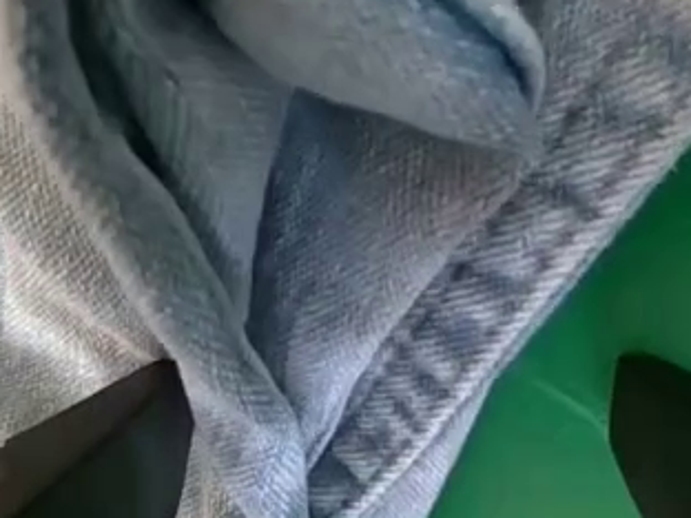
estimated 3D distance, the spot at pixel (344, 468) to the spot at pixel (483, 49): 6.0 cm
camera-nearest of the spot at pixel (49, 505) and the spot at pixel (687, 226): The spot at pixel (49, 505)
farther of the spot at pixel (40, 85) and the spot at pixel (344, 468): The spot at pixel (344, 468)
